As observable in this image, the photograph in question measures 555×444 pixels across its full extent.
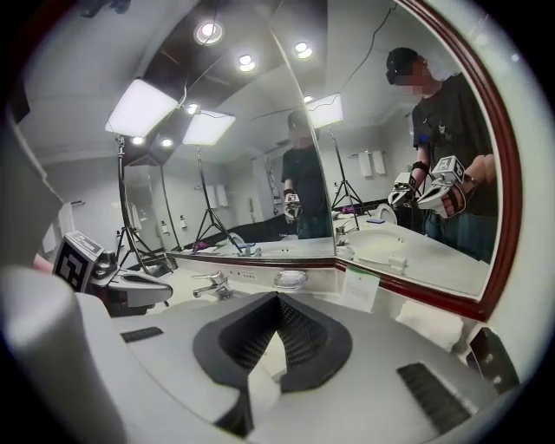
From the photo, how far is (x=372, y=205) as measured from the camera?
177.8 cm

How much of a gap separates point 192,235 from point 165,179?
2.664 feet

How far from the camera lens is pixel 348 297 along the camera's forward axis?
28.0 centimetres

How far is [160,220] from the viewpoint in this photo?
1.271m

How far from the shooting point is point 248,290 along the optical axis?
51.5 centimetres

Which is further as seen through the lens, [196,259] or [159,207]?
[159,207]

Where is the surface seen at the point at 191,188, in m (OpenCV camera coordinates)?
(-1.251, -0.506, 1.595)

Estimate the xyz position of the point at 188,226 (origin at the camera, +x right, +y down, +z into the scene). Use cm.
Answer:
(-121.4, 3.1, 152.4)

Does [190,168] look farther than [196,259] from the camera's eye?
Yes

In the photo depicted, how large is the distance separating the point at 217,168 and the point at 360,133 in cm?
241.1

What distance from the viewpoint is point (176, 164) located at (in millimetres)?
1403

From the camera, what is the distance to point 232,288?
1.788ft

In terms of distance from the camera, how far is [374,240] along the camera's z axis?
68.6 centimetres

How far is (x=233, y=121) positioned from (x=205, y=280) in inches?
42.96

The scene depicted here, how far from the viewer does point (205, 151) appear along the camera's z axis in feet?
5.734

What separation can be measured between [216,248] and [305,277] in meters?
1.279

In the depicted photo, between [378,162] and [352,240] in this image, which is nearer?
[352,240]

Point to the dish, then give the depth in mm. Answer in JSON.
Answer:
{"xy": [288, 279], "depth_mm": 401}
